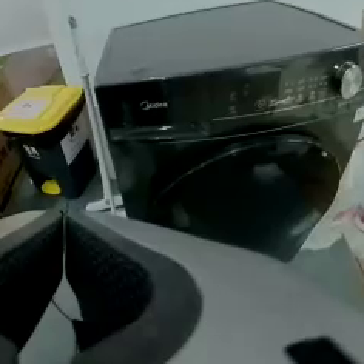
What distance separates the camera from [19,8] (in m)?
0.874

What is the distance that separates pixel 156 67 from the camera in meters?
0.406

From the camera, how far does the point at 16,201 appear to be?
1174 millimetres

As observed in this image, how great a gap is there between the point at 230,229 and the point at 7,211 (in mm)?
1141

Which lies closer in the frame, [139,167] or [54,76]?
[139,167]

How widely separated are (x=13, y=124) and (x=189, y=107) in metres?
0.855

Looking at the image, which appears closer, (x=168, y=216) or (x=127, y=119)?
(x=127, y=119)

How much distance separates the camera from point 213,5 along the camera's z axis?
36.27 inches

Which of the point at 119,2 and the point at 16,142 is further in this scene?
the point at 16,142

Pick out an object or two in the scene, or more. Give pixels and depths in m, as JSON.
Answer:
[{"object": "machine", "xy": [259, 89], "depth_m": 0.417}]

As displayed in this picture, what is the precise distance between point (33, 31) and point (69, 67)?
1.552 ft

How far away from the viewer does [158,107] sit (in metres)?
0.415

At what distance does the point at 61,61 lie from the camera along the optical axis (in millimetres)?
927

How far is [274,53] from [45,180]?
3.990ft

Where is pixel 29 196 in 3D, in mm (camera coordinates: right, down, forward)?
(-850, 139, 1212)

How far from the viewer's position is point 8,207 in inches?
44.96

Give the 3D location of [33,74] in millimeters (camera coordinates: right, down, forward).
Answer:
(-947, -686, 1217)

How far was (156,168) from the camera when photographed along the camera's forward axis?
1.745 ft
